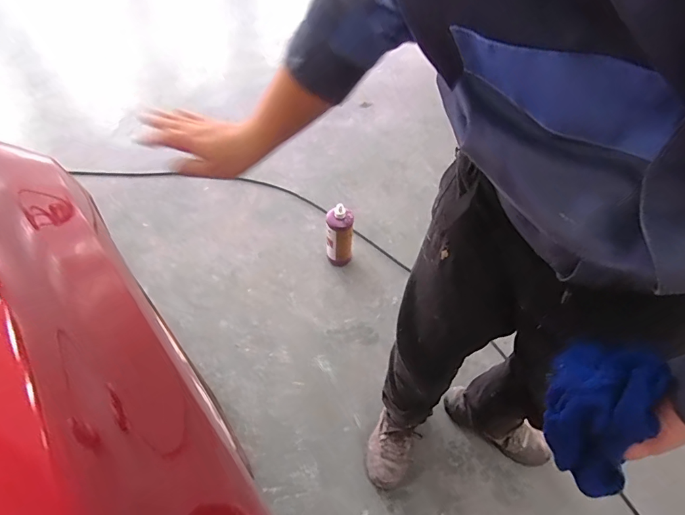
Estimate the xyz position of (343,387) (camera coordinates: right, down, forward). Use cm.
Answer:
(0.3, 35.6, 114.2)

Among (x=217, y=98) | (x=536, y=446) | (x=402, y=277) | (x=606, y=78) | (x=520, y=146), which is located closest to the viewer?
(x=606, y=78)

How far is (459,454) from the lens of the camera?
1.05 metres

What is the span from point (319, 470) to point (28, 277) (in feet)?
2.58

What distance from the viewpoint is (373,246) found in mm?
1408

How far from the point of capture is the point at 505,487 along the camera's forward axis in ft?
3.32

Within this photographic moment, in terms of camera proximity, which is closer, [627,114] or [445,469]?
[627,114]

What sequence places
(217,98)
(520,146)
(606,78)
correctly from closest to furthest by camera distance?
(606,78)
(520,146)
(217,98)

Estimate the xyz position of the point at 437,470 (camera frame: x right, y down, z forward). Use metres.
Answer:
(0.235, 0.527, 1.031)

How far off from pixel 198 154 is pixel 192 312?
841 mm

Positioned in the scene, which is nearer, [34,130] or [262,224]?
[262,224]

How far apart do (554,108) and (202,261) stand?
127.6cm

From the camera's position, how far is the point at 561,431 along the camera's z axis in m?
0.45

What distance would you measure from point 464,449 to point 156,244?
114.8cm

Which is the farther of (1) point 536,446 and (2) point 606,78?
(1) point 536,446

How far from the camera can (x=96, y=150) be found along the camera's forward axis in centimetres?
167.6

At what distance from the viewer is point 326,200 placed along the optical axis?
5.306 ft

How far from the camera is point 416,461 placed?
3.387ft

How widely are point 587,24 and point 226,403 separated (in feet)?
3.69

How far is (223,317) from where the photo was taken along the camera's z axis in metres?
1.25

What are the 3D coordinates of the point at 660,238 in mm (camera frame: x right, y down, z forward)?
(186, -11, 244)

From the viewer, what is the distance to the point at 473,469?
3.386ft

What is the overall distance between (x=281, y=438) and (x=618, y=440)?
82.2 cm
